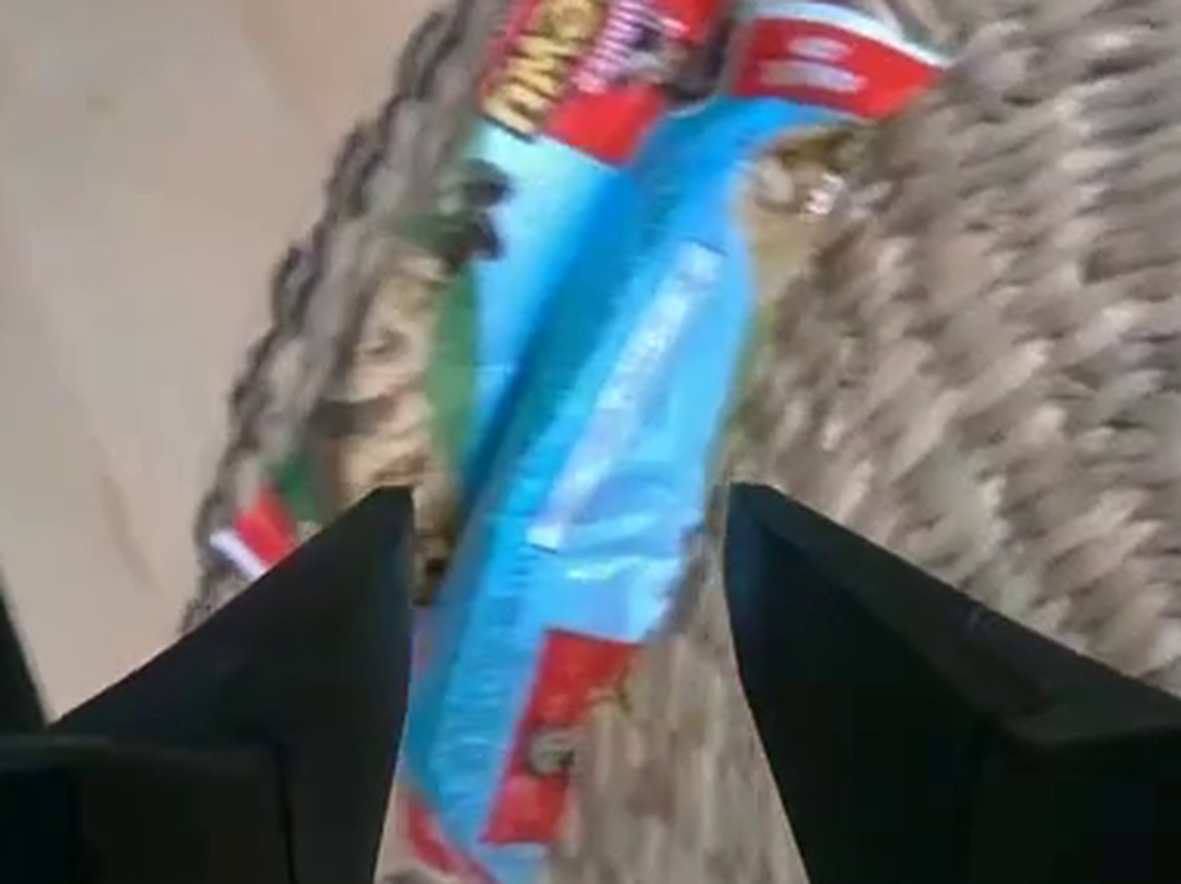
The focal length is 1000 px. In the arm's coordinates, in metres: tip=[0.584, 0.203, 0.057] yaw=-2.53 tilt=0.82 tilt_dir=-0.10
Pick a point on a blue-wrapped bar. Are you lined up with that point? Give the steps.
Blue-wrapped bar: pixel (629, 489)
Going straight down, the gripper lands at: (699, 515)
Offset right in the picture ~ -0.009 m
Offset up in the picture ~ 0.004 m
Picture right, in the arm's axes = (cos(yaw), sin(yaw)) = (cos(-2.53), sin(-2.53)) = (-0.819, -0.574)
Picture up, in the arm's axes = (-sin(yaw), cos(yaw)) = (0.574, -0.819)
Move = offset right * picture right + offset up * picture up = -0.009 * (-0.819, -0.574) + 0.004 * (0.574, -0.819) = (0.010, 0.002) m
Target = tip + move = (0.584, 0.203) + (0.010, 0.002) = (0.594, 0.205) m
Distance to move = sqrt(0.010**2 + 0.002**2) = 0.010 m
Lined up (within 0.02 m)? 0.010 < 0.02, so yes
